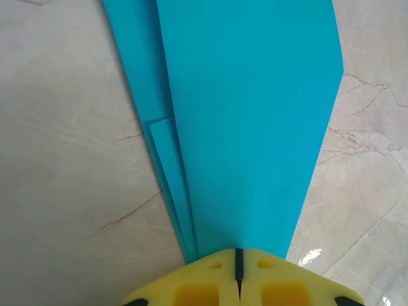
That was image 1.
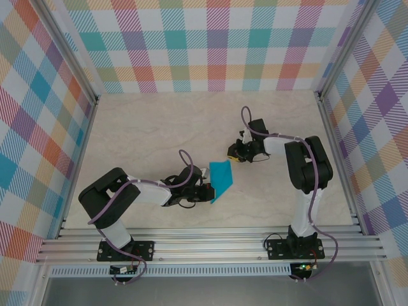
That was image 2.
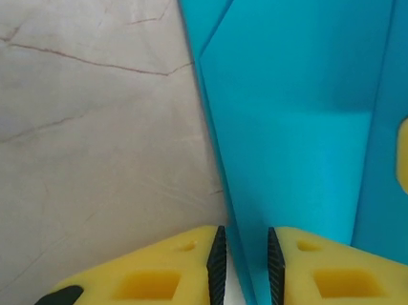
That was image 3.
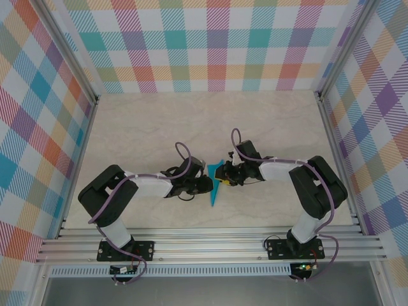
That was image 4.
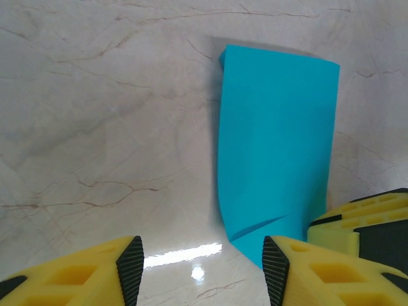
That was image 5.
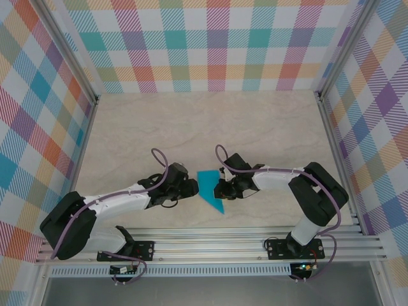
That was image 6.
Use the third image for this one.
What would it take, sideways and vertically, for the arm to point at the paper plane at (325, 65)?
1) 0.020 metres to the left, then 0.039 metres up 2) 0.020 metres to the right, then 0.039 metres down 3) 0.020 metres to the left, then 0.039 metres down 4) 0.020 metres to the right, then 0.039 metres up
4) 0.020 metres to the right, then 0.039 metres up
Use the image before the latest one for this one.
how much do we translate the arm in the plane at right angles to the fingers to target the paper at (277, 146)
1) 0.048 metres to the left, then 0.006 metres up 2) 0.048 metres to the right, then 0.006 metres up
2) 0.048 metres to the right, then 0.006 metres up
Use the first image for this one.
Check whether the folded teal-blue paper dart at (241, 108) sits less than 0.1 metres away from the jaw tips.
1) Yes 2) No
1) Yes
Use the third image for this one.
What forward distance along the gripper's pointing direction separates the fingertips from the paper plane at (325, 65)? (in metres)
0.022 metres.
